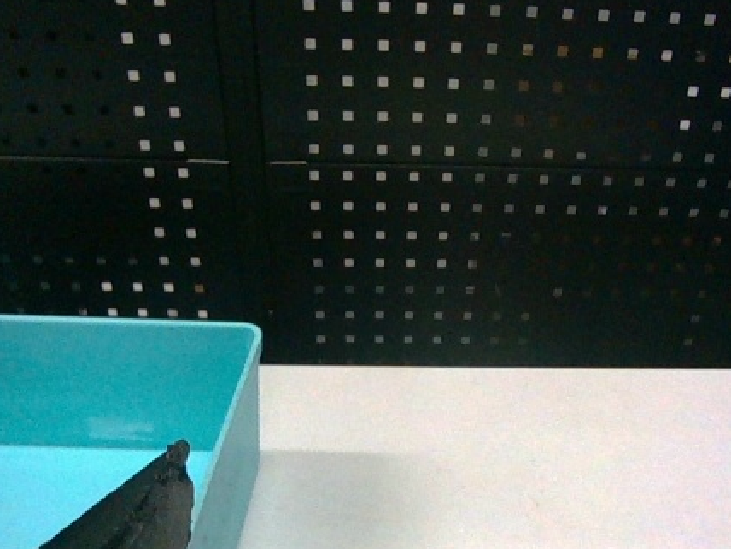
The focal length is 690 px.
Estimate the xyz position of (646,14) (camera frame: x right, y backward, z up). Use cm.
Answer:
(28.3, -68.6, 26.1)

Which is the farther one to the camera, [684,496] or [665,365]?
[665,365]

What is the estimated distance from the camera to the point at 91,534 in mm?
81

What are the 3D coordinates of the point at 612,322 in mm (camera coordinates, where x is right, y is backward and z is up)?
(312, -842, -61)

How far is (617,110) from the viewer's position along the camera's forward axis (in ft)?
2.398

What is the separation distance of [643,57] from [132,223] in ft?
1.929

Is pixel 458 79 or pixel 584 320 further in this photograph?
pixel 584 320

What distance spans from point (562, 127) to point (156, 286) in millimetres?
509

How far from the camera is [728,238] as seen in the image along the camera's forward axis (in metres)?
0.793

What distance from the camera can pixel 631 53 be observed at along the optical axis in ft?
2.308

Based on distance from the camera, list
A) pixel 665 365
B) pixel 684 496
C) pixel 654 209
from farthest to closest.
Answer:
1. pixel 665 365
2. pixel 654 209
3. pixel 684 496

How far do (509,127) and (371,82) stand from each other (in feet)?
0.509

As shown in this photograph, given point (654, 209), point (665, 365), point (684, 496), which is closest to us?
point (684, 496)

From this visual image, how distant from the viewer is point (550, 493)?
0.423 meters

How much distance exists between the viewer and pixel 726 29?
693mm

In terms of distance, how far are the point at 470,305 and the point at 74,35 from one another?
0.515m

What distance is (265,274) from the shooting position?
0.831 metres

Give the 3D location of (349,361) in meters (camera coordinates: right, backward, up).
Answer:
(-0.020, -0.881, -0.113)

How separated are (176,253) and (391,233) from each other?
0.836ft

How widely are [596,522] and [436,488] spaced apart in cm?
10.1

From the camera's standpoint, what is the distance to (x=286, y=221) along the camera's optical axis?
798mm

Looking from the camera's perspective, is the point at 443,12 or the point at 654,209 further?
the point at 654,209

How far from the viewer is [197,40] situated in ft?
2.330
